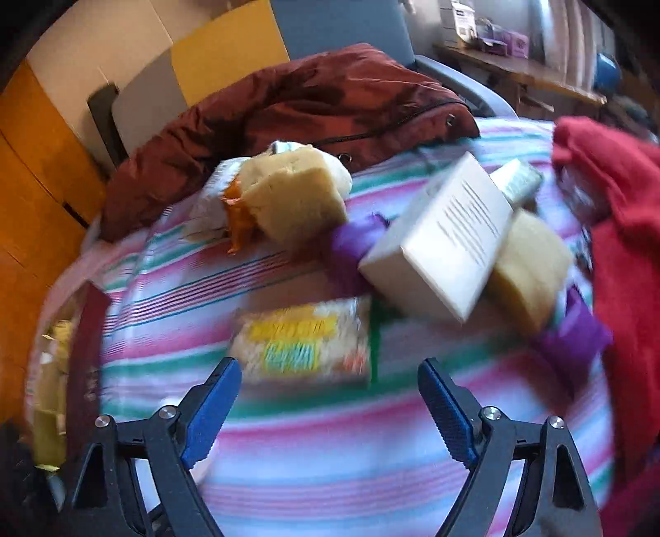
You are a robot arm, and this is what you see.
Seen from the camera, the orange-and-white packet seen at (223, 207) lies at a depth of 18.9 cm.
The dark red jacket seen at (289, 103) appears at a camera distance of 22.7 cm.
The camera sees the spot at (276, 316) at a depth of 16.3 cm.
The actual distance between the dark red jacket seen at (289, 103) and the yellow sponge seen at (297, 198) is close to 17.0 cm.
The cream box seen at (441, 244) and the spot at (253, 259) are 16.2 cm apart.
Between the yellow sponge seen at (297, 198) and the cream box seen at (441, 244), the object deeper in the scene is the yellow sponge.
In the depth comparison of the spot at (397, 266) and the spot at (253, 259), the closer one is the spot at (397, 266).
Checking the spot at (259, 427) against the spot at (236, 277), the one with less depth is the spot at (259, 427).
